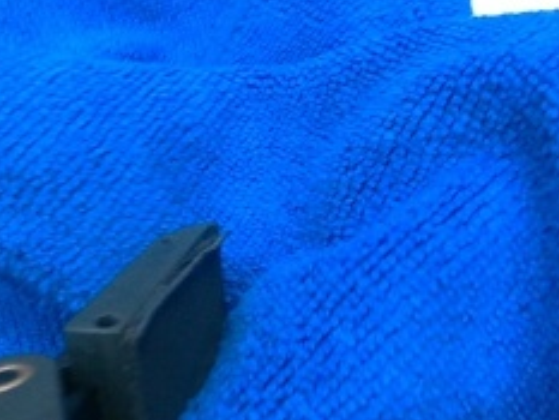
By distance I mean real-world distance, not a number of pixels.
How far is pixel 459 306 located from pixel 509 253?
0.01 metres

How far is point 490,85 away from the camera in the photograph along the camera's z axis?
0.08 metres

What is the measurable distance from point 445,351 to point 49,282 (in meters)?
0.07

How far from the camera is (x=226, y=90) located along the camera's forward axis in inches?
4.57

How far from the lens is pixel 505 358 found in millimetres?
75

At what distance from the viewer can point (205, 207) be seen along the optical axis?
106 mm

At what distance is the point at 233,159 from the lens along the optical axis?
0.11 m

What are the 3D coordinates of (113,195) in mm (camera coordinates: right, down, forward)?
(-31, -3, 105)

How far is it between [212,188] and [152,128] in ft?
0.06

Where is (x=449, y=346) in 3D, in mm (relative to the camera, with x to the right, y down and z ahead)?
(26, 21, 77)

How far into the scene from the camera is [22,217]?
102 mm

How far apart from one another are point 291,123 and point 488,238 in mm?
49

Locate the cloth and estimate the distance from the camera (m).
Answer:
(423,298), 0.079 m

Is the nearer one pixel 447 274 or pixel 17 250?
pixel 447 274

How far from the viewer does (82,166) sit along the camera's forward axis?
0.10m

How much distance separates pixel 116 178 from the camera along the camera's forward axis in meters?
0.11
